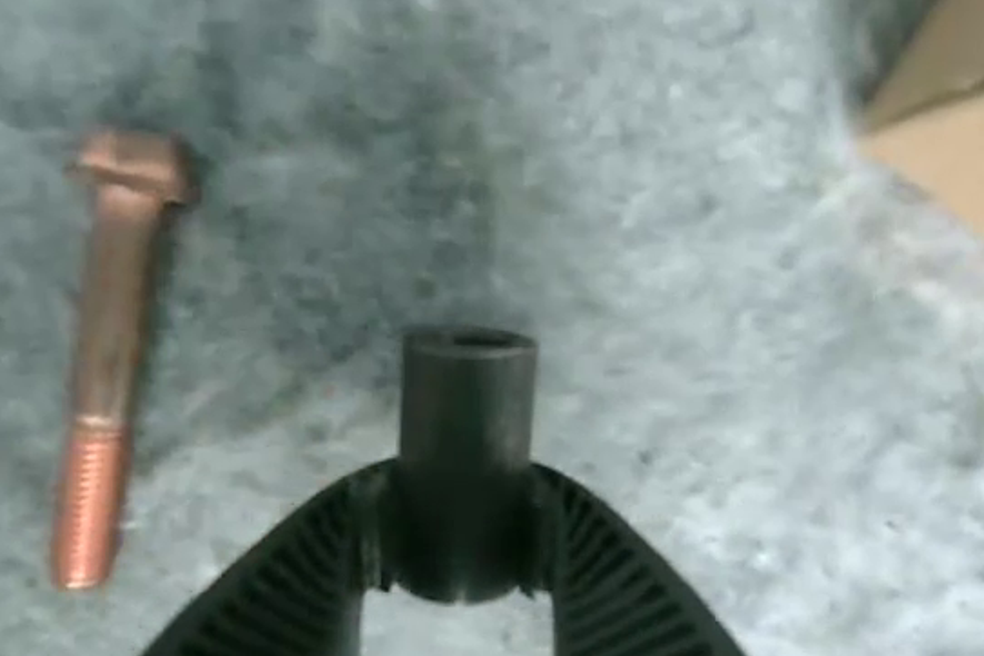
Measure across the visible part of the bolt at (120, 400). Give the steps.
True span ≈ 7.1 cm
Endpoints: (110, 573), (137, 131)
Span in pixels = √((137 - 110)² + (573 - 131)²) = 443 px
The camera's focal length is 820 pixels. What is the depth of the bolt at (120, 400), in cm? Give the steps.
Distance = focal length × true span / span in pixels = 820 × 7.1 / 443 = 13.1 cm
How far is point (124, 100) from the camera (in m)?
0.134
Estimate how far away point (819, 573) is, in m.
0.146
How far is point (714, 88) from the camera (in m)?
0.142
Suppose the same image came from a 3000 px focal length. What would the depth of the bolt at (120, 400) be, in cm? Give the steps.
Distance = focal length × true span / span in pixels = 3000 × 7.1 / 443 = 48.1 cm
